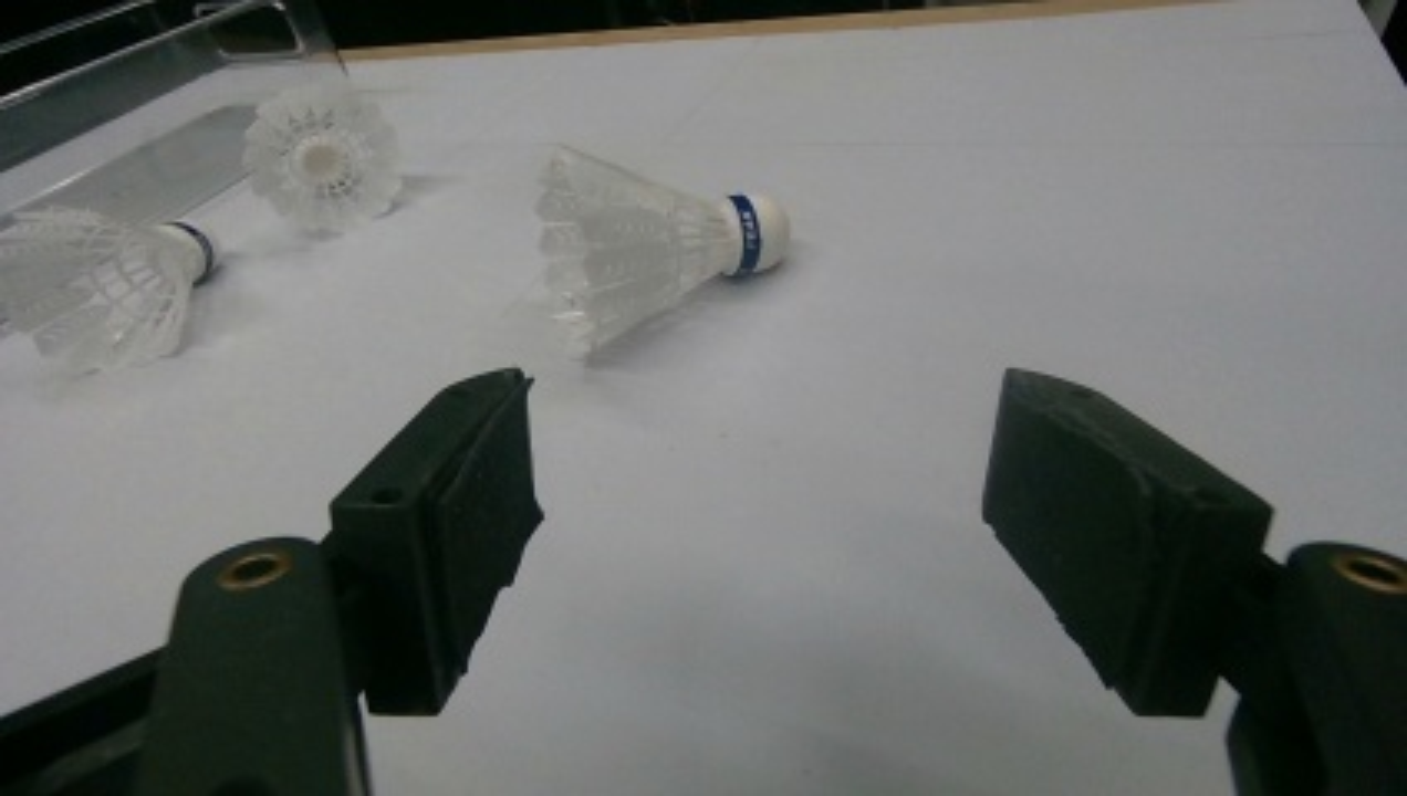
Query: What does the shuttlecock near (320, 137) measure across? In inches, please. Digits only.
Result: 2.4
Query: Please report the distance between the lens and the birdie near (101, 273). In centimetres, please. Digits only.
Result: 28.5
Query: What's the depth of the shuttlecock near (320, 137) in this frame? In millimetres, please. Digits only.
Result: 316
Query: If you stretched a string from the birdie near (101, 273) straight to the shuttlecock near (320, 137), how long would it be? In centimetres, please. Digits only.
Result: 10.1
